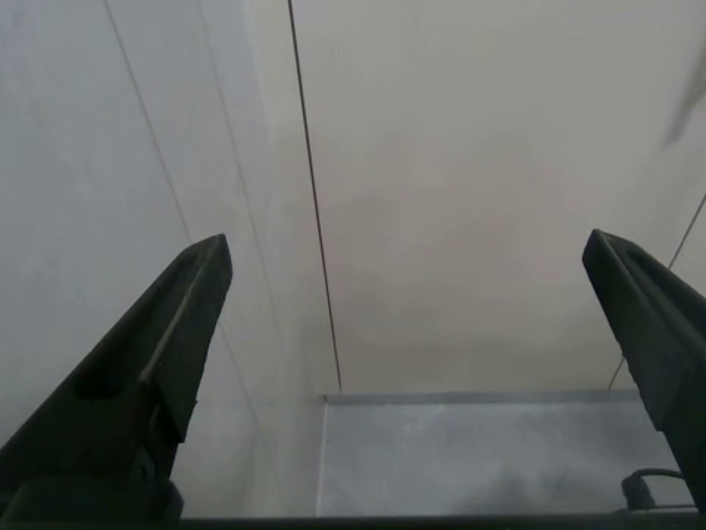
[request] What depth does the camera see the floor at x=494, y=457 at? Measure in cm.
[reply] The depth is 71.2 cm.
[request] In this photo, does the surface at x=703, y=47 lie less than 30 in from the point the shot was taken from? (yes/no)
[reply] yes
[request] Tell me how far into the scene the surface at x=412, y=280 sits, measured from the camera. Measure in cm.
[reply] The surface at x=412, y=280 sits about 54.6 cm away.
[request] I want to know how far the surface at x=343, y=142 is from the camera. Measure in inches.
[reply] It's 16.5 in away.
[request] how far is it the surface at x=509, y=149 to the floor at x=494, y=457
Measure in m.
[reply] I get 0.498 m.
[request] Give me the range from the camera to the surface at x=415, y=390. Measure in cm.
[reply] The depth is 71.1 cm.
